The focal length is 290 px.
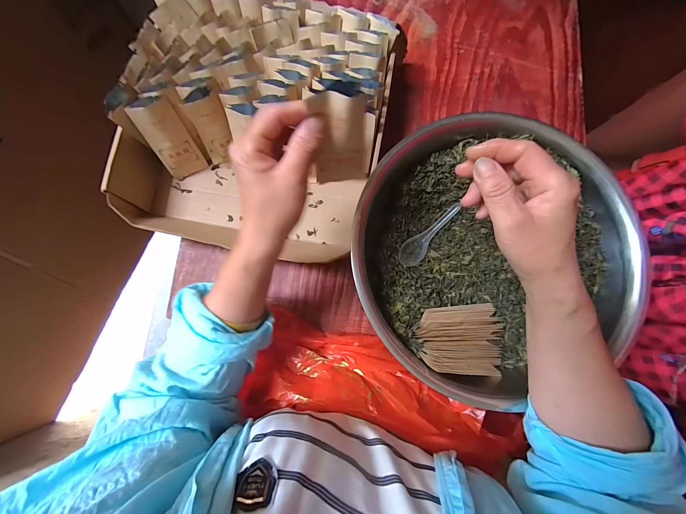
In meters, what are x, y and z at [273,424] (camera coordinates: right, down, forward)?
(-0.059, 0.142, 0.245)

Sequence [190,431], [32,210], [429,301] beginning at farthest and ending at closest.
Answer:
[32,210] → [429,301] → [190,431]

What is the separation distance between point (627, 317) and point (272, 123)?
42.8 cm

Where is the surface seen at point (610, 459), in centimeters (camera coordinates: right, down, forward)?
(21.2, 16.1, 22.9)

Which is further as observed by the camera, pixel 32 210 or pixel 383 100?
pixel 32 210

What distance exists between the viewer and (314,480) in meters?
0.209

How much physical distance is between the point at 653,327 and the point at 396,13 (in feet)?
2.037

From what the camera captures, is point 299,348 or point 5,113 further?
point 5,113

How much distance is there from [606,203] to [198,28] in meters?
0.564

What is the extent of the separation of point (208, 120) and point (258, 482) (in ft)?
1.282

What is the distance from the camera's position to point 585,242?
0.341 meters

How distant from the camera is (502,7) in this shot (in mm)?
500

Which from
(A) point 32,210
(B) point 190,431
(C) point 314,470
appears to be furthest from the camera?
(A) point 32,210

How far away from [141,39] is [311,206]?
0.949 feet

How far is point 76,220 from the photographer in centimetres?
60.1

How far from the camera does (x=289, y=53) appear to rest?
38.3 centimetres

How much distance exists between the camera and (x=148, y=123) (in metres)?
0.352

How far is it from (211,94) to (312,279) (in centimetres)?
26.5

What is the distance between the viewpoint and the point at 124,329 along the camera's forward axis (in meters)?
0.715

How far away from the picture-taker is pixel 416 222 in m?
0.419

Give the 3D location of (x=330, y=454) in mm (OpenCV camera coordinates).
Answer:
(-10, 160, 234)

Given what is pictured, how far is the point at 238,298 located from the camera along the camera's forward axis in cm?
26.5

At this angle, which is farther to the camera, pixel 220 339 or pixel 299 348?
pixel 299 348
